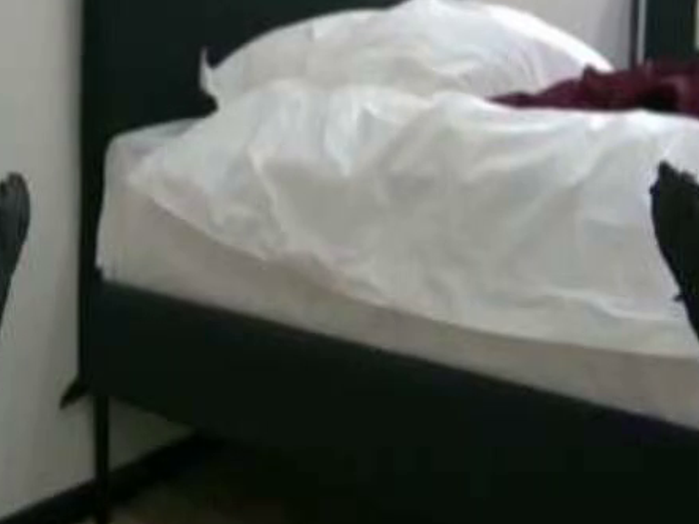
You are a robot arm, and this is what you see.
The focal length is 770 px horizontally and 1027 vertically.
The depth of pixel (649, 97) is 108.4 centimetres.
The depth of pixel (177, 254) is 116.5 centimetres.
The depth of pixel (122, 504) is 141.9 centimetres.
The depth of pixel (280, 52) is 135.8 centimetres.
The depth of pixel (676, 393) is 78.0 centimetres.
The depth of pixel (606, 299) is 80.6 centimetres.
